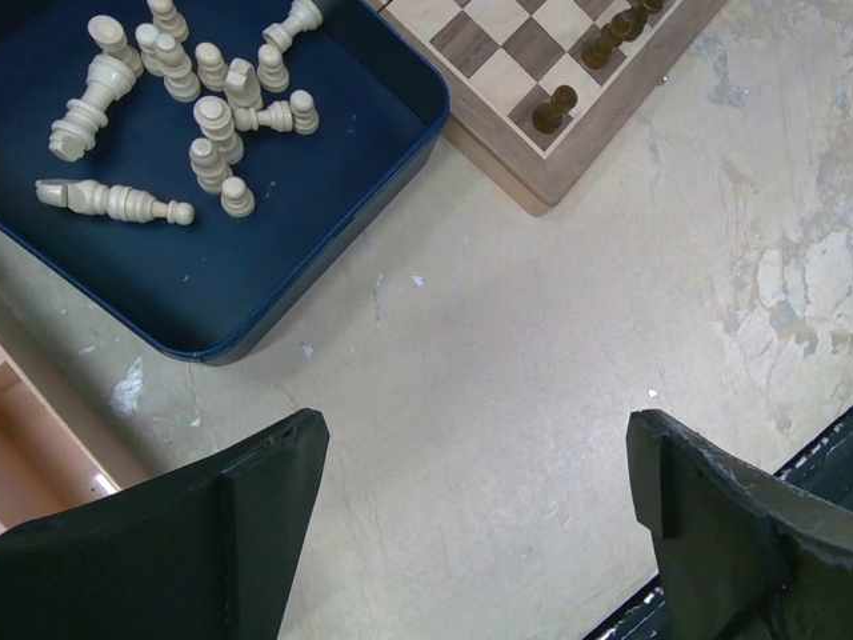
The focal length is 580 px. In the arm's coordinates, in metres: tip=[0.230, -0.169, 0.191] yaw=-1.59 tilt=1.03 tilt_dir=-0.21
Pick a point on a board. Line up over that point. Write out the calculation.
Board: pixel (503, 46)
Spot straight below the gripper: (398, 422)
Offset right in the picture ≈ 0.048 m
Offset up in the picture ≈ 0.217 m
Picture right, in the arm's axes = (cos(yaw), sin(yaw)) = (cos(-1.59), sin(-1.59)) = (-0.019, -1.000)
Picture up, in the arm's axes = (-sin(yaw), cos(yaw)) = (1.000, -0.019)
Move = offset right × picture right + offset up × picture up = 0.048 × (-0.019, -1.000) + 0.217 × (1.000, -0.019) = (0.216, -0.052) m
Target = tip + move = (0.230, -0.169) + (0.216, -0.052) = (0.446, -0.221) m
Length of the move = √(0.216² + (-0.052)²) = 0.222 m
Lined up before moving (within 0.02 m)? 0.222 ≥ 0.02, so no
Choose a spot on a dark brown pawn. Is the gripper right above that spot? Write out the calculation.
Dark brown pawn: pixel (549, 112)
Spot straight below the gripper: (398, 422)
Offset right in the picture ≈ 0.072 m
Offset up in the picture ≈ 0.171 m
Picture right, in the arm's axes = (cos(yaw), sin(yaw)) = (cos(-1.59), sin(-1.59)) = (-0.019, -1.000)
Picture up, in the arm's axes = (-sin(yaw), cos(yaw)) = (1.000, -0.019)
Move = offset right × picture right + offset up × picture up = 0.072 × (-0.019, -1.000) + 0.171 × (1.000, -0.019) = (0.170, -0.075) m
Target = tip + move = (0.230, -0.169) + (0.170, -0.075) = (0.400, -0.244) m
Length of the move = √(0.170² + (-0.075)²) = 0.186 m
Lined up (within 0.02 m)? 0.186 ≥ 0.02, so no
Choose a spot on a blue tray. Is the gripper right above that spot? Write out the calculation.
Blue tray: pixel (196, 283)
Spot straight below the gripper: (398, 422)
Offset right in the picture ≈ -0.105 m
Offset up in the picture ≈ 0.069 m
Picture right, in the arm's axes = (cos(yaw), sin(yaw)) = (cos(-1.59), sin(-1.59)) = (-0.019, -1.000)
Picture up, in the arm's axes = (-sin(yaw), cos(yaw)) = (1.000, -0.019)
Move = offset right × picture right + offset up × picture up = -0.105 × (-0.019, -1.000) + 0.069 × (1.000, -0.019) = (0.071, 0.104) m
Target = tip + move = (0.230, -0.169) + (0.071, 0.104) = (0.301, -0.065) m
Length of the move = √(0.071² + 0.104²) = 0.126 m
Lined up (within 0.02 m)? 0.126 ≥ 0.02, so no
